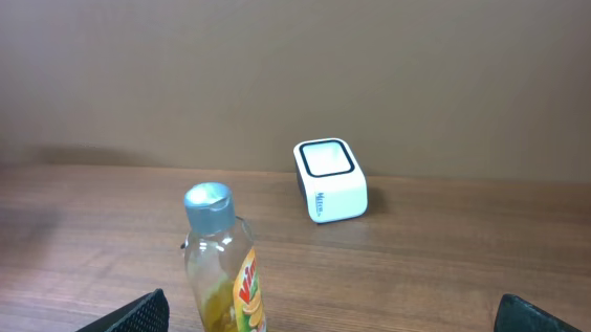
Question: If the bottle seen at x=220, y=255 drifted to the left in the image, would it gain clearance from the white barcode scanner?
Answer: yes

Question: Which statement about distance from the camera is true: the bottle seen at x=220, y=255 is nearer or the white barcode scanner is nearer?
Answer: the bottle is nearer

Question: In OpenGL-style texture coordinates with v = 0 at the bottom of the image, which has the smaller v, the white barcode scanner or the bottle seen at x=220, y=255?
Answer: the bottle

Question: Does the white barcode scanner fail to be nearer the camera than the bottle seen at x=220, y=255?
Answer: yes

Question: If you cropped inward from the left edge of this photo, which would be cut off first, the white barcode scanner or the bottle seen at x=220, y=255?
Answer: the bottle

